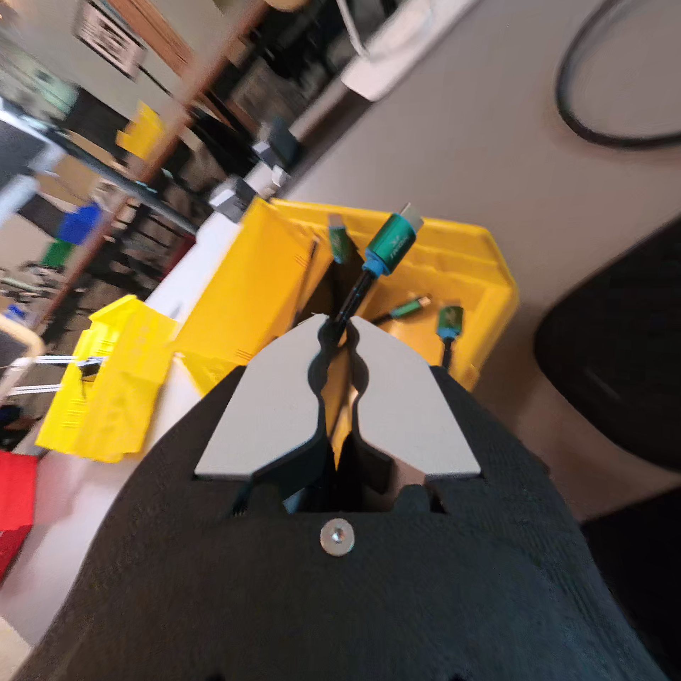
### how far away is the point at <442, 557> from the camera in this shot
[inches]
1.8 in or so.

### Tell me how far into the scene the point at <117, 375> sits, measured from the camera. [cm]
Roughly 49.4 cm.

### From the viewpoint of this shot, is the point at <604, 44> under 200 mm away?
Nope

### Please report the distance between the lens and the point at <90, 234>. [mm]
1716 mm from the camera.

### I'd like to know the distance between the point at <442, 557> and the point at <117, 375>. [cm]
60.2 cm or so.

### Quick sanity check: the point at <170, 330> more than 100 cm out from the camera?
Nope

